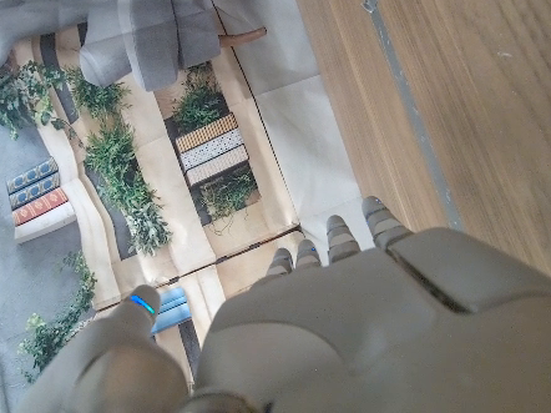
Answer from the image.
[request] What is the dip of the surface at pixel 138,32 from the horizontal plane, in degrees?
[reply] 80
